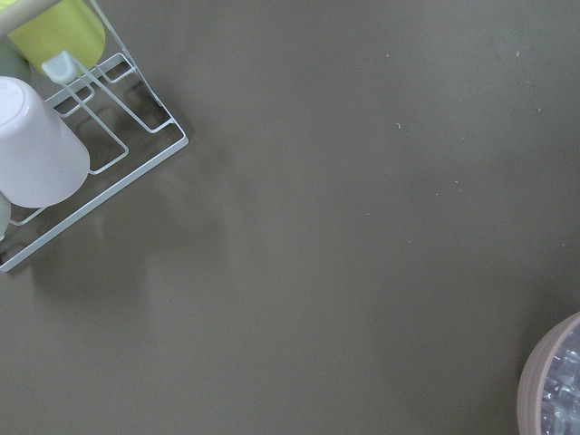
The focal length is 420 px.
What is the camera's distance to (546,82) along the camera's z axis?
1.528 ft

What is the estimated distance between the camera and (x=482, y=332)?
1.312 ft

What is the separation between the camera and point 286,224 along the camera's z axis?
42.8 centimetres

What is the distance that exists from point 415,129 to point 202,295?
28.2 cm

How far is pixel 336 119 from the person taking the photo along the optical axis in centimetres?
45.6

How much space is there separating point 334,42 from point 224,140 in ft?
0.564

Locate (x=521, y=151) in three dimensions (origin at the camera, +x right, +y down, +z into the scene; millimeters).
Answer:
(245, -72, 445)

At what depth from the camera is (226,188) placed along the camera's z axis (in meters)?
0.438

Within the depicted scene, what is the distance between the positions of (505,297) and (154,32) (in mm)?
473

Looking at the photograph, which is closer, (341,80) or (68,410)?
(68,410)

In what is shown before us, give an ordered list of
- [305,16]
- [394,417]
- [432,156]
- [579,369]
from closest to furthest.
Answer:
[579,369]
[394,417]
[432,156]
[305,16]

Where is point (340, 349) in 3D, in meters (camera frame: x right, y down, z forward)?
(0.047, 0.122, 0.397)

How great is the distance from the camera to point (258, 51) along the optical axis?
0.478 m

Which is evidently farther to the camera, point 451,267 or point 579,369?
point 451,267

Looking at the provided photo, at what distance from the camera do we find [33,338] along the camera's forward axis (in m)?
0.402

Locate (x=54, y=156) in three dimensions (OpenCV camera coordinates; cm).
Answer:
(-17.9, -4.8, 32.1)

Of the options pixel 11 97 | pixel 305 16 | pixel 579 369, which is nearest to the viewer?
pixel 11 97

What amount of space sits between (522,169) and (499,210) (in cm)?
5.4

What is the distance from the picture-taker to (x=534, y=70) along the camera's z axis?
1.540 feet

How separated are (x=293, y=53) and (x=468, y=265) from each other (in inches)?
11.68

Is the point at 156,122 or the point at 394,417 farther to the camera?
the point at 156,122

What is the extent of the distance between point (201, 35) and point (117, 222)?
0.764ft

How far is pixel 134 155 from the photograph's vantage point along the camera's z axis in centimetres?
44.5
